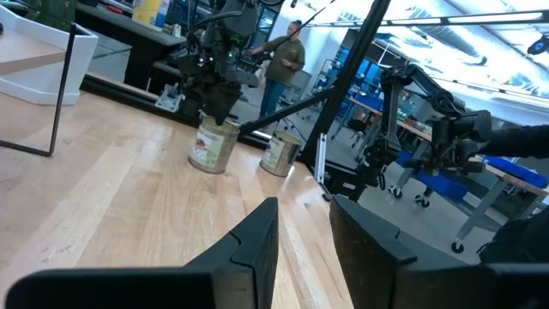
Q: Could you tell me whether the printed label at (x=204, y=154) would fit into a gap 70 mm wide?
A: yes
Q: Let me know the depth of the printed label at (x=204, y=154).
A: 519 mm
